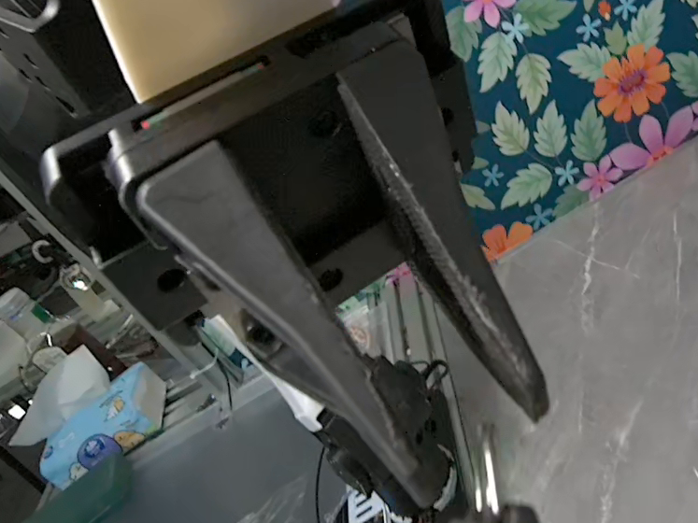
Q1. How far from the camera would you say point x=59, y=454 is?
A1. 95.2 cm

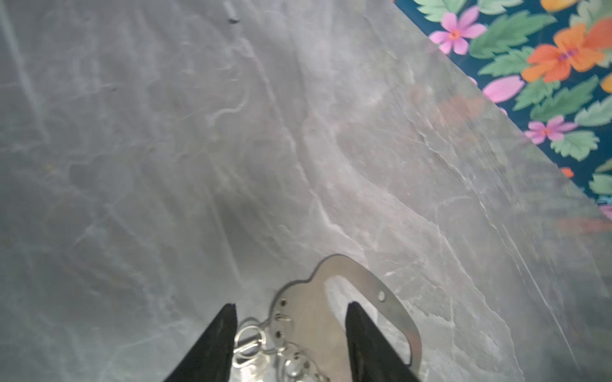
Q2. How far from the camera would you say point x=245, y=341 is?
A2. 13.3 cm

